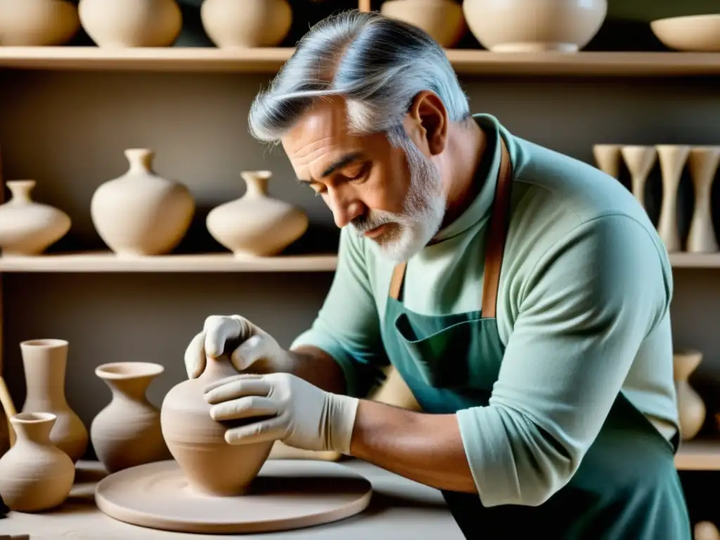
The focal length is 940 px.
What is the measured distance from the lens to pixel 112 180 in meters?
2.40

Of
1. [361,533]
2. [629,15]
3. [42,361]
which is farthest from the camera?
[629,15]

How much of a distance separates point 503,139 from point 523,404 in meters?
0.52

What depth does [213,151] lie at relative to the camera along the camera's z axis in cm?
252

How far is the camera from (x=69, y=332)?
2582mm

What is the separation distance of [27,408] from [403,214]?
1.02 meters

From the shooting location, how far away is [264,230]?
2297mm

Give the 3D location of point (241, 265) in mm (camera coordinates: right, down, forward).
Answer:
(-290, -11, 2297)

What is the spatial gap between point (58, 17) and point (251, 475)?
1.28 meters

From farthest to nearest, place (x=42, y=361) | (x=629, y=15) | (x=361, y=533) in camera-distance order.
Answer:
(x=629, y=15)
(x=42, y=361)
(x=361, y=533)

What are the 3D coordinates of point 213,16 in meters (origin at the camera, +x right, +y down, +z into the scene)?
(-0.35, -0.61, 2.26)

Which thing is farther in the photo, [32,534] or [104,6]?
[104,6]

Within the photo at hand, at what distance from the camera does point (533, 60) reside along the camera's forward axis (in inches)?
86.9

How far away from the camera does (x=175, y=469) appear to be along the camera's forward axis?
186 cm

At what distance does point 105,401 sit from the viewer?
8.59 ft

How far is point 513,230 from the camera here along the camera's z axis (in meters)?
1.66

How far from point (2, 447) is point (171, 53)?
975 millimetres

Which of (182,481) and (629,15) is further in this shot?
(629,15)

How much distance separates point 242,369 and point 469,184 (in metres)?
0.54

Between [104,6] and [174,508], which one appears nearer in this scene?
[174,508]

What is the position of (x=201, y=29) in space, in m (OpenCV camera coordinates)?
(-0.42, -0.63, 2.46)

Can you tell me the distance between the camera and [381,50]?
1.57m

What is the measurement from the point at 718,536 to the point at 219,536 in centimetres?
156
